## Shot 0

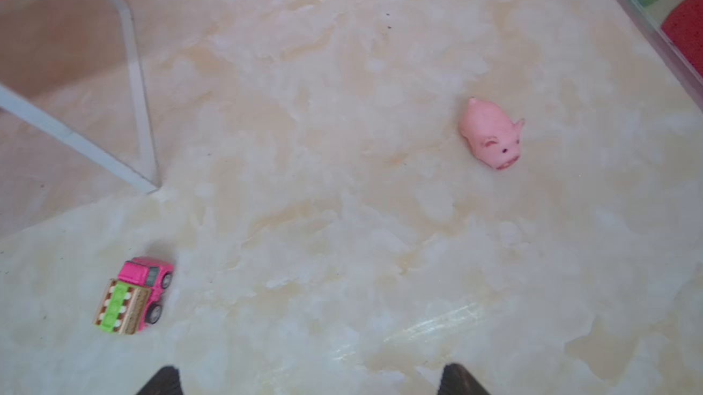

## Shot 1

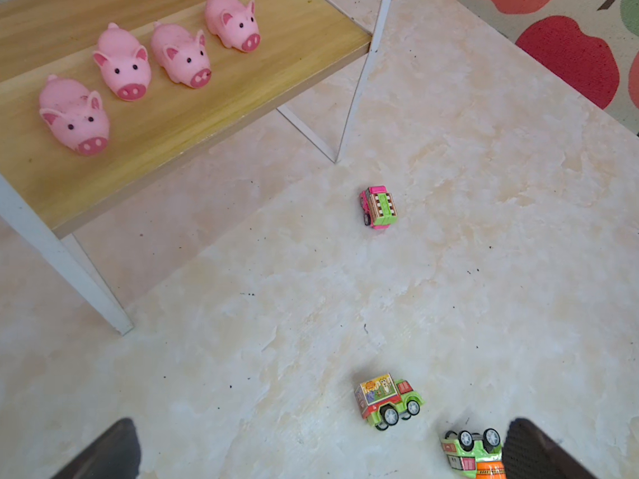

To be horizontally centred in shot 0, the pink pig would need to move left.
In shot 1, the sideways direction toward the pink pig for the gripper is left.
